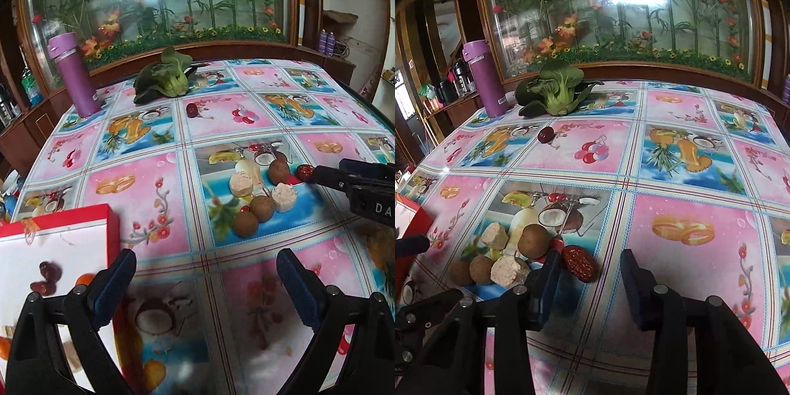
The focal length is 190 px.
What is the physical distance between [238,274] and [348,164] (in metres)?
0.171

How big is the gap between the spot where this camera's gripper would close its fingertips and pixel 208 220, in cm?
4.2

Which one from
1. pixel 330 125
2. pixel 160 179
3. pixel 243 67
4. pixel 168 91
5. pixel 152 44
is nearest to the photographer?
pixel 160 179

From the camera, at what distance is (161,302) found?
0.424 ft

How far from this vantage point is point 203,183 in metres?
0.193

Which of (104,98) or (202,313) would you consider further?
(104,98)

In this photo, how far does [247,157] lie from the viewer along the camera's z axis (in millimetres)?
207

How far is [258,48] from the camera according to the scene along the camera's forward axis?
0.902 meters

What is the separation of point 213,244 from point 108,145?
0.218 metres

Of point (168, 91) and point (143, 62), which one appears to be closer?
point (168, 91)

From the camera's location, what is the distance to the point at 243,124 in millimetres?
248

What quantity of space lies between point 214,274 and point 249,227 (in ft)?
0.153

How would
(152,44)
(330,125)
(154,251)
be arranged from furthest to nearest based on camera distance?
(152,44) > (330,125) > (154,251)

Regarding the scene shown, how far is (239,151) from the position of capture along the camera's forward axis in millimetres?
214

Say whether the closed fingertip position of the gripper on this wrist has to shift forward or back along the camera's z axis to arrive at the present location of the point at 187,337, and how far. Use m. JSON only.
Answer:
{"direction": "back", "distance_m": 0.019}

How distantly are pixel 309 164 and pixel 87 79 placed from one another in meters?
0.451

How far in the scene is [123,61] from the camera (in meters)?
0.840

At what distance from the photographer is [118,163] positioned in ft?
0.748

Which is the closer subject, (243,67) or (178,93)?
(178,93)

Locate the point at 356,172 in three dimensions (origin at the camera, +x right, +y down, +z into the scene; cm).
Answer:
(17.4, -2.8, 14.8)

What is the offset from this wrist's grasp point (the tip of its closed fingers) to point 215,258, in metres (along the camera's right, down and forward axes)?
(0.009, 0.013, 0.017)

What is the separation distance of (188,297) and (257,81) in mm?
436

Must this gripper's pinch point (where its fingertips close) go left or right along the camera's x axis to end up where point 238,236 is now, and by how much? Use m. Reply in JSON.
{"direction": "right", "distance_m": 0.028}

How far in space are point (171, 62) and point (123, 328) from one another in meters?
0.381

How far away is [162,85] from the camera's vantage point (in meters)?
0.303

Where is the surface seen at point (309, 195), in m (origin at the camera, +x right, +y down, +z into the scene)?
(0.117, -0.002, 0.170)

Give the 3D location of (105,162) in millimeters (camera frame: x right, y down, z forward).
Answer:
(-129, -49, 235)
